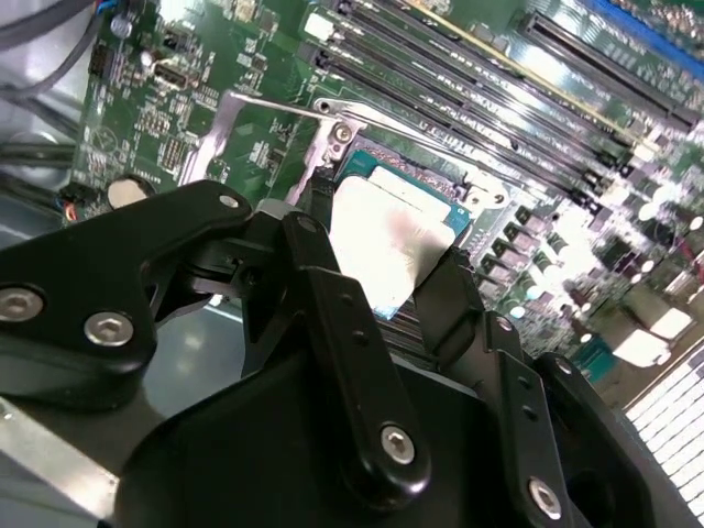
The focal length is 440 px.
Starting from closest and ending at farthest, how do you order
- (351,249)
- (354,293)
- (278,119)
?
(354,293), (351,249), (278,119)

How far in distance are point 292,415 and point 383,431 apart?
14 millimetres

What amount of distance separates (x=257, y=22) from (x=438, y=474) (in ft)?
0.583

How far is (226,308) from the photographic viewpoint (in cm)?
24.1

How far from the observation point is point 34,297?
6.0cm

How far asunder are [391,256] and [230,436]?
0.098 meters

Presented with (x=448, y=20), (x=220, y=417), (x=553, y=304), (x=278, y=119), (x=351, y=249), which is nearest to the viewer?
(x=220, y=417)

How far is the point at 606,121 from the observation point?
7.55 inches

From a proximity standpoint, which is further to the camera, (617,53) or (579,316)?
(579,316)

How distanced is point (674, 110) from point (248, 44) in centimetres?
18.3

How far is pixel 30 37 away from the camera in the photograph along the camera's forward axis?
0.136 m

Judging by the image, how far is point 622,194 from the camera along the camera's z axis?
19.3cm

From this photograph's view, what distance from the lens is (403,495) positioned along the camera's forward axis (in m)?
0.057

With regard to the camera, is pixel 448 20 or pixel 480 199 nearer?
pixel 448 20

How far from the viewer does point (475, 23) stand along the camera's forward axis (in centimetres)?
17.6

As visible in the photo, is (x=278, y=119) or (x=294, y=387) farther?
(x=278, y=119)

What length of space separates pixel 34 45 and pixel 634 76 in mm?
261

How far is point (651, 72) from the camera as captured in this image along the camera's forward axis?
0.184 m

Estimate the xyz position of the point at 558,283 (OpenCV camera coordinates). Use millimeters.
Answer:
(113, 12, 236)

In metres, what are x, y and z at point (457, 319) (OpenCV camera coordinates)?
(0.031, 0.017, 0.128)

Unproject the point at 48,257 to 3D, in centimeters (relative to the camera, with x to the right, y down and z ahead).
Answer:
(-4.7, -0.1, 6.7)

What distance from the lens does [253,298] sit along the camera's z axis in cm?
10.7
